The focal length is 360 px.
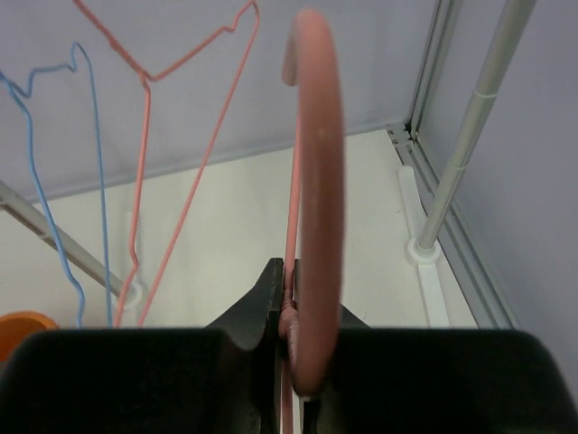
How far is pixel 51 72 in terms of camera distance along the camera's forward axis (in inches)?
22.36

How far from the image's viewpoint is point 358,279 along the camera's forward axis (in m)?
0.625

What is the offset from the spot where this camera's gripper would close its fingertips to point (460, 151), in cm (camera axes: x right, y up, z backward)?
(18.7, 9.6, -23.9)

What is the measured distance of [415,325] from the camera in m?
0.576

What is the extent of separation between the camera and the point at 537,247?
52.1cm

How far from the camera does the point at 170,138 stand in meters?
0.733

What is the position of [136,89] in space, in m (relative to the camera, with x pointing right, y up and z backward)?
(-0.277, 0.234, -0.623)

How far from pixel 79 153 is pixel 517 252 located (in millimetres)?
834

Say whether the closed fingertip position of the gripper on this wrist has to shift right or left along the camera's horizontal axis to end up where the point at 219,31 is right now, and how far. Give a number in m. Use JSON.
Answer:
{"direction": "left", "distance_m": 0.114}

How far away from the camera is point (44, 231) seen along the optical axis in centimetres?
41.3

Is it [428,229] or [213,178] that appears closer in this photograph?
[428,229]

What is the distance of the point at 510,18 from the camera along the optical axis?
265mm

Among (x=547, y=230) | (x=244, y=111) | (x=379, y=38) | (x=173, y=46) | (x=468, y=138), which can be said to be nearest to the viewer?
(x=468, y=138)

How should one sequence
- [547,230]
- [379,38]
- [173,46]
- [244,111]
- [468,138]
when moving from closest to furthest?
[468,138] < [547,230] < [173,46] < [379,38] < [244,111]

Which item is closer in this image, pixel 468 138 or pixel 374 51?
pixel 468 138

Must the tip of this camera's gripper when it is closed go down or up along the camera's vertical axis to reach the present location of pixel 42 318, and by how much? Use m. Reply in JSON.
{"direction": "down", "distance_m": 0.112}

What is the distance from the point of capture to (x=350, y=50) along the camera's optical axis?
64.4 centimetres

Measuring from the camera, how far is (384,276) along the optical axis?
2.048ft

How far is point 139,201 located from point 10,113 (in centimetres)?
25.9

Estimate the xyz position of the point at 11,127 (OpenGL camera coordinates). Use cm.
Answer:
(-51.1, 16.9, -63.5)

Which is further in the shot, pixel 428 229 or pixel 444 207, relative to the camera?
pixel 428 229

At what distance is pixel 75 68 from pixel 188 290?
0.413 m

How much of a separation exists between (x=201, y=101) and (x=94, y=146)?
0.792 ft

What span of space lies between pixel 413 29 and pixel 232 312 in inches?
27.50

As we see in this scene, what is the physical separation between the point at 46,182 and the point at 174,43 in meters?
0.441

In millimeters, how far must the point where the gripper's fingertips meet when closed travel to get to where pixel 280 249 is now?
523

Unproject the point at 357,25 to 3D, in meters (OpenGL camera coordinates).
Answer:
(0.111, 0.337, -0.606)
